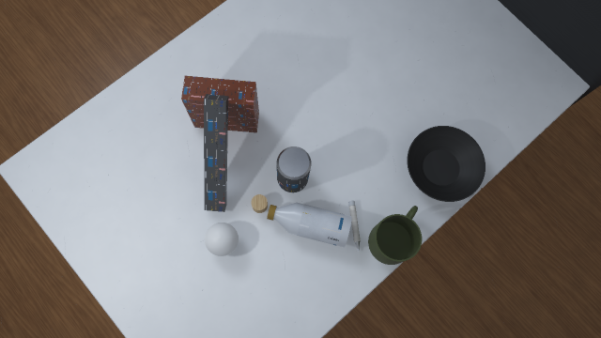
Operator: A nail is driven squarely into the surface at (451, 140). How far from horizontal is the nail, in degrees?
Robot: 50
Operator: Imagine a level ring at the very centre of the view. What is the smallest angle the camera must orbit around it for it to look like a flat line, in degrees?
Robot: 75
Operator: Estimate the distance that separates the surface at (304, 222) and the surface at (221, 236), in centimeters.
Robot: 16.3
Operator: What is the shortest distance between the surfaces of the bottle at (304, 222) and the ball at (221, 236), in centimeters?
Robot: 6.5
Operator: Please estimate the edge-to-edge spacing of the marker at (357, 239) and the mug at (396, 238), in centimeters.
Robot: 1.7
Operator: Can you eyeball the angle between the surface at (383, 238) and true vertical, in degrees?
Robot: 90
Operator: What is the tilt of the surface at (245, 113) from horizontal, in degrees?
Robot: 90
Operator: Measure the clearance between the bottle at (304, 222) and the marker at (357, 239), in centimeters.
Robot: 0.6
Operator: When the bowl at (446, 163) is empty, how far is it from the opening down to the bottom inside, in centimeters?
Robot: 3.5
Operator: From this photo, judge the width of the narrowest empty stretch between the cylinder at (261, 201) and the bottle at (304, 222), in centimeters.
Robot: 0.7
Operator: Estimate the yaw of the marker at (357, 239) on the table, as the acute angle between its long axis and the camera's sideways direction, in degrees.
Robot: 84
